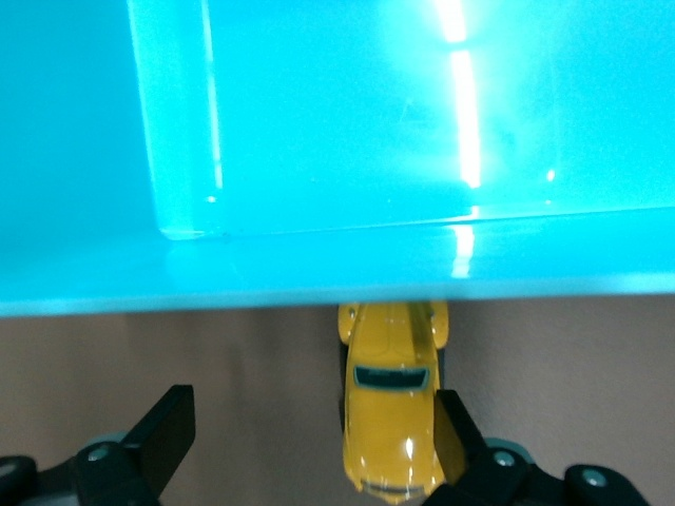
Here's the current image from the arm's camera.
[request] Find: distance between gripper tips and the teal bin at (214, 153). No need to be exact. Spell it out.
[reply] one hundred twenty-seven millimetres
[request] Find: distance between gripper tips and the yellow beetle car at (392, 342). No need to be exact. Spell it out.
[reply] forty-two millimetres
